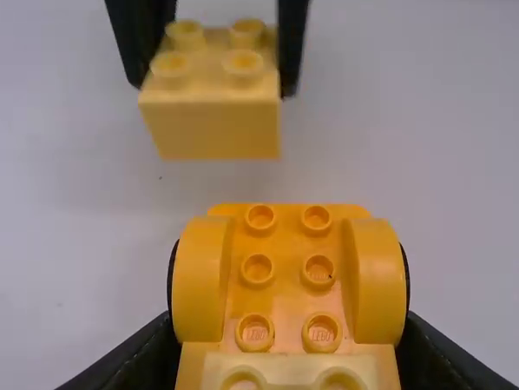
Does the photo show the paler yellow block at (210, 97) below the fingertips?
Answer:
No.
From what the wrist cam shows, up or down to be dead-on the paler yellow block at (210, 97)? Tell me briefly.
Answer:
Should be up.
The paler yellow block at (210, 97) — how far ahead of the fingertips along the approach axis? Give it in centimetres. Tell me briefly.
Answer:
0.8 cm more.
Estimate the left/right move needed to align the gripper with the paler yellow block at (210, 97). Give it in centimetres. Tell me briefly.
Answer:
I'd say 1.7 cm to the left.
